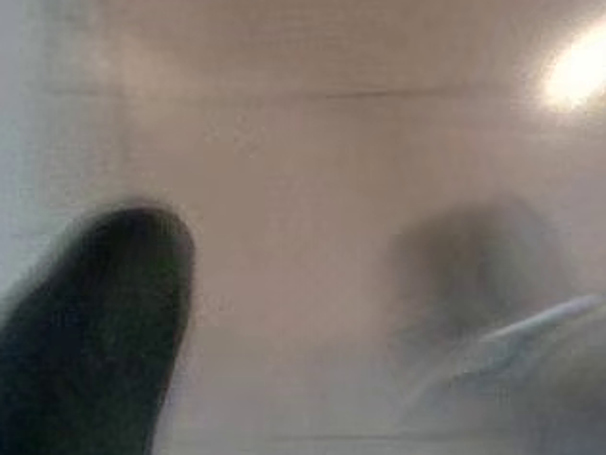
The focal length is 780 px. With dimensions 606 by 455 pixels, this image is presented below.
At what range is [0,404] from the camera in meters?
0.066

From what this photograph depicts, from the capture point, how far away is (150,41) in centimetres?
61.3

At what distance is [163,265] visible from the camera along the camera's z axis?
0.302 feet

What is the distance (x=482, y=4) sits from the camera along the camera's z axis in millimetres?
587

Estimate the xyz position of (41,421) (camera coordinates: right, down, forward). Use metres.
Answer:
(-0.021, 0.016, 0.067)

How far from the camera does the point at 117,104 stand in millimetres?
614

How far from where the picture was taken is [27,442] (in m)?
0.066

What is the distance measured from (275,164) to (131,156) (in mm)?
109

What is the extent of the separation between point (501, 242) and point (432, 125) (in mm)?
105

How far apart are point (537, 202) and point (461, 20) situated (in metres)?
0.152

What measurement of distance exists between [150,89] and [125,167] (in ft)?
0.207

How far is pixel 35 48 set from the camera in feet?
1.972

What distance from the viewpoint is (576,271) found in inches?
22.50

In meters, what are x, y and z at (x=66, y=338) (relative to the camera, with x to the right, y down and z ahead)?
(-0.021, 0.010, 0.072)

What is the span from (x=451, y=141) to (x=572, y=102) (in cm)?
9.8

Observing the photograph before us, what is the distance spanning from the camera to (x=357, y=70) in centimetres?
60.1

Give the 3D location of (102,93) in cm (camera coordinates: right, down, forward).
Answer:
(-15.1, -10.2, 61.2)
